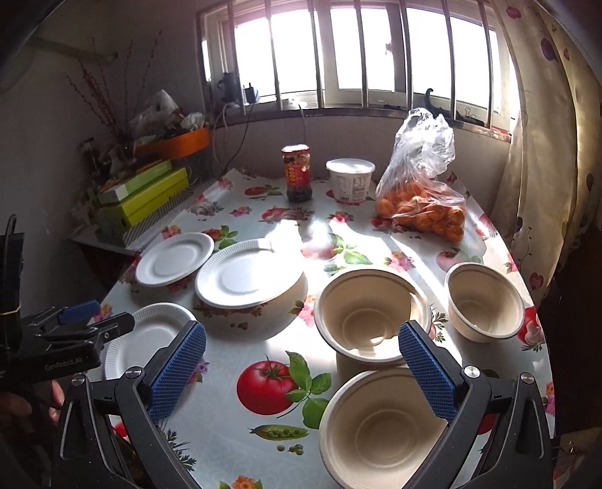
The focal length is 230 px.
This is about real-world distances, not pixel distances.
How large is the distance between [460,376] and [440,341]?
224 millimetres

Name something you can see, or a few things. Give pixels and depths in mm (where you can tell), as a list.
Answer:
- curtain (546, 151)
- plates (248, 278): 361 mm

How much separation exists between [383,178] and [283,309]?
13.18 inches

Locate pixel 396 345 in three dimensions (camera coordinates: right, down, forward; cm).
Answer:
(11.1, 10.4, 23.6)

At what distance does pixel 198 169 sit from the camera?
30.34 inches

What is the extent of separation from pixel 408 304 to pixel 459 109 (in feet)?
2.306

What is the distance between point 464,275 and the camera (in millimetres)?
266

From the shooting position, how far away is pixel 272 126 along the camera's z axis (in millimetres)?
687

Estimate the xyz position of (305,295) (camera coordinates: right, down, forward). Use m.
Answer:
(0.007, 0.057, 0.327)

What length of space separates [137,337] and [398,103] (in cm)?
88.9

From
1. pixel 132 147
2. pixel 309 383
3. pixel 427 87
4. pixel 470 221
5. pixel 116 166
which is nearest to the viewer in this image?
pixel 309 383

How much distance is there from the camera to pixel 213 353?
0.850 ft

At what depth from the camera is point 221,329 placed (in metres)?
0.289

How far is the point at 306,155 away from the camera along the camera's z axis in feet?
1.672

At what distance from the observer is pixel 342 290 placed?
0.917 ft

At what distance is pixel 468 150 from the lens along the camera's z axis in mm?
526

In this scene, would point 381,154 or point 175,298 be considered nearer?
point 175,298

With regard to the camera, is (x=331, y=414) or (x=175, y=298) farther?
(x=175, y=298)
